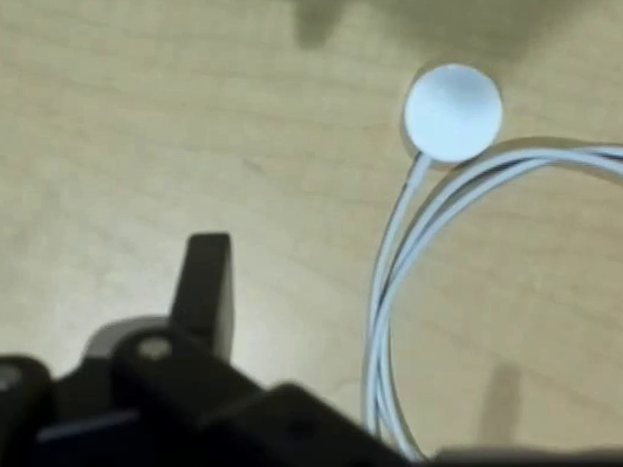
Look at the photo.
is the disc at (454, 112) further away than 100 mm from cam yes
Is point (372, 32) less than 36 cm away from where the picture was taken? yes
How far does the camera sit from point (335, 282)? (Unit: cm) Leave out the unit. 25.8
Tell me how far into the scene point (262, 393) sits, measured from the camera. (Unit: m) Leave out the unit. 0.100
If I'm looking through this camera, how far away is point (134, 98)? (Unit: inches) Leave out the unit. 9.6
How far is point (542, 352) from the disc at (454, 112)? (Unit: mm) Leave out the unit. 80
